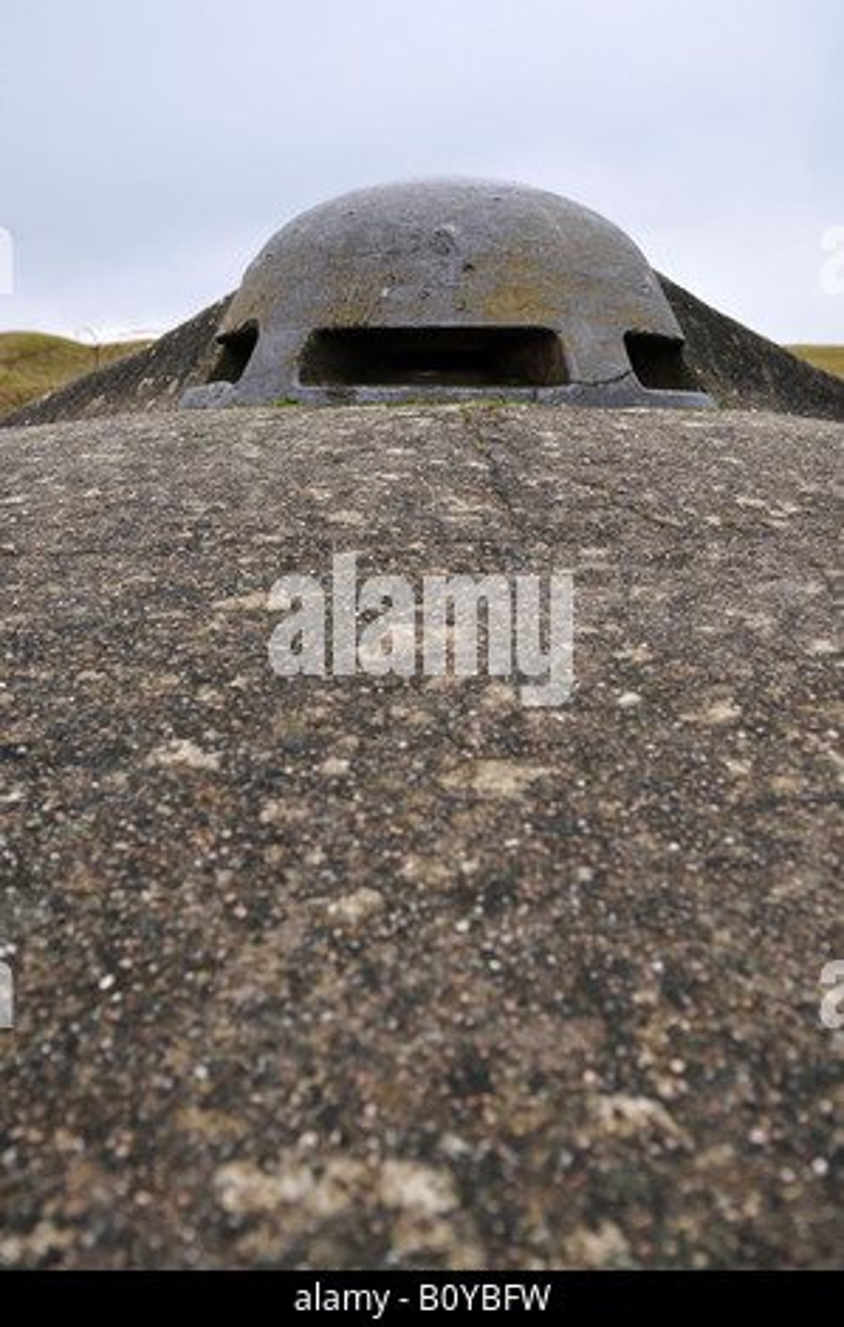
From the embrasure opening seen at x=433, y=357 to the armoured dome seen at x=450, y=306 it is 0.47m.
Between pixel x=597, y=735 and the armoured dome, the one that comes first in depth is pixel x=597, y=735.
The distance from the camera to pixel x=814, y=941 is 1.43m.
